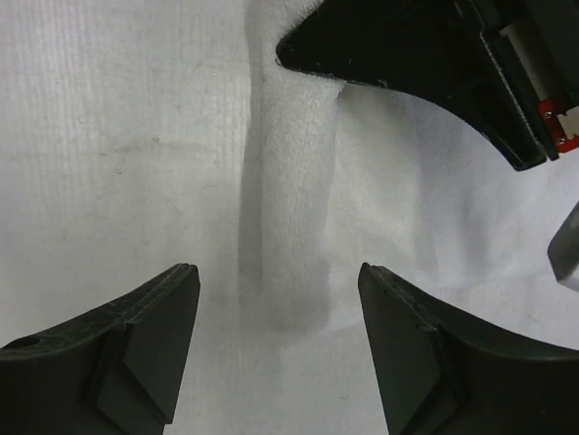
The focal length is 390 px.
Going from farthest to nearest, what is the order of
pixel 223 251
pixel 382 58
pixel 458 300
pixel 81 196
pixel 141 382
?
pixel 458 300
pixel 223 251
pixel 81 196
pixel 382 58
pixel 141 382

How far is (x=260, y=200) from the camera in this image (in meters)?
0.222

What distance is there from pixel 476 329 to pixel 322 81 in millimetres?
146

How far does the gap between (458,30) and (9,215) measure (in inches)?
8.58

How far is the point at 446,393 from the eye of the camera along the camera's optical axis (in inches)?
2.88

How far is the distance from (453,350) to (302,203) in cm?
14.6

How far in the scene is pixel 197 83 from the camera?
0.203 m

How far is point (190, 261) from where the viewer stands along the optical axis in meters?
0.216

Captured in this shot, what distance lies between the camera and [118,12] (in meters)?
0.188

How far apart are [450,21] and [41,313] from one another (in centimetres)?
23.3

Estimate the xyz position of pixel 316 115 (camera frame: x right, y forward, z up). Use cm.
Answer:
(1.4, 20.0, 5.2)

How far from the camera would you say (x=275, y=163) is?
205 mm

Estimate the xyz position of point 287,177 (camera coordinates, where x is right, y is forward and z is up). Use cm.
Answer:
(-0.1, 20.6, 2.1)

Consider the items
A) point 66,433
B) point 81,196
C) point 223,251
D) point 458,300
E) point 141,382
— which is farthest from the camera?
point 458,300

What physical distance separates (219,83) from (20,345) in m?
0.165

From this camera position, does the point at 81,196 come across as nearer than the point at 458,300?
Yes

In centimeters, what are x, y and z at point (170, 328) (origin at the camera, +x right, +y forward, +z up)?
(-3.5, 11.3, -3.3)

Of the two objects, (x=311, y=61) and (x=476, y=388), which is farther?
(x=311, y=61)

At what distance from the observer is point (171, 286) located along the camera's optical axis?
0.114 m

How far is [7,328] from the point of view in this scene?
0.193 m

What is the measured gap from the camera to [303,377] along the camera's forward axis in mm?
247

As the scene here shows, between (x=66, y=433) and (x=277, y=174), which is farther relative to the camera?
(x=277, y=174)

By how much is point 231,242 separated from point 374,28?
13.0cm
